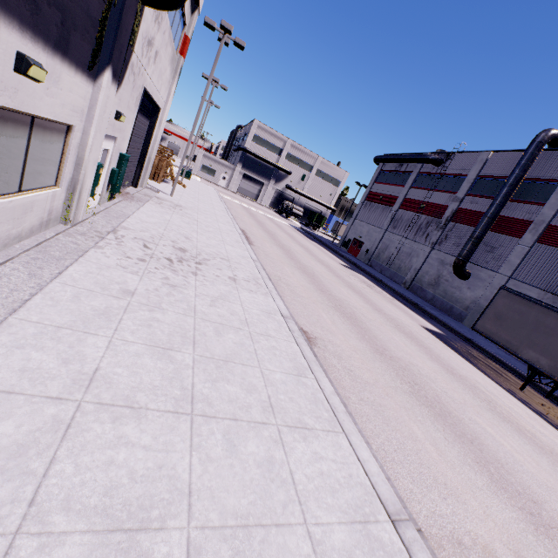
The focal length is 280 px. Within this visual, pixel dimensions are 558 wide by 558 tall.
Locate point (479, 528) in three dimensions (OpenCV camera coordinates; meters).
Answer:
(3.08, 3.84, 4.29)

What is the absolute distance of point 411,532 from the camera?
3.39 metres

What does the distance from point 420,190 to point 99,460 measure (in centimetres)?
3715

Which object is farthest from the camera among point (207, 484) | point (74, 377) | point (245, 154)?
point (245, 154)

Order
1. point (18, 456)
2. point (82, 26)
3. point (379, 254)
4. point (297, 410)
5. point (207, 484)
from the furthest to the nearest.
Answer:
point (379, 254)
point (82, 26)
point (297, 410)
point (207, 484)
point (18, 456)

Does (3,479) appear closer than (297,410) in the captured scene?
Yes

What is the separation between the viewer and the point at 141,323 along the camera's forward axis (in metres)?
4.88

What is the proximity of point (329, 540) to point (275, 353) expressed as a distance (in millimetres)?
3252

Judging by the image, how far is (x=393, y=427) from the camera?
18.9 ft

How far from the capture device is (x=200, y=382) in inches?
165

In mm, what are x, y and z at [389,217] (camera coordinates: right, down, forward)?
(14132, -7876, 35750)

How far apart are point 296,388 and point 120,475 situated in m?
3.07

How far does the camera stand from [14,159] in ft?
15.9

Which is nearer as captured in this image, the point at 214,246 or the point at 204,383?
the point at 204,383

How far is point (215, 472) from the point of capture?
10.0 feet

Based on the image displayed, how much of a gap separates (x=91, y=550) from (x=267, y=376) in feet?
10.5

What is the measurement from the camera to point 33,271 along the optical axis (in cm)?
512

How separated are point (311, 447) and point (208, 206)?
20.8m

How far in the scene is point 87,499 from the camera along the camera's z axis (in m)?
2.37

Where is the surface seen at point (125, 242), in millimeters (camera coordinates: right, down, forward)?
(-4333, -1019, 7855)

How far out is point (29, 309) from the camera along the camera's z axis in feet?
13.2

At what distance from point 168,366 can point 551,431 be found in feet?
42.9

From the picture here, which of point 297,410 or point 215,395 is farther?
point 297,410
